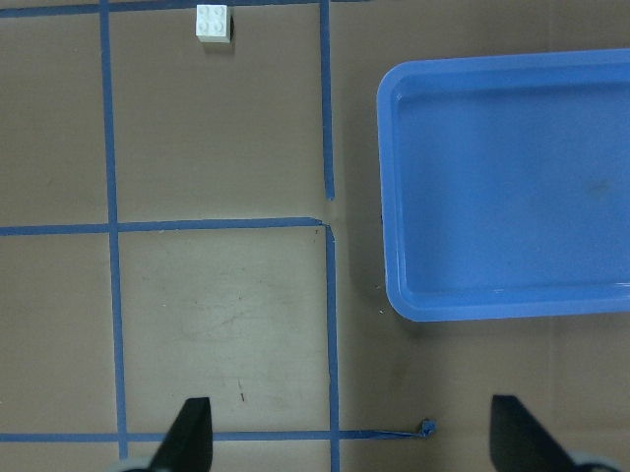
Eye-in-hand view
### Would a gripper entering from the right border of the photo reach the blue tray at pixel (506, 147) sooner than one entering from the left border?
yes

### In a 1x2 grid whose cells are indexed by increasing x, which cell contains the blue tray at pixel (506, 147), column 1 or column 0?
column 1

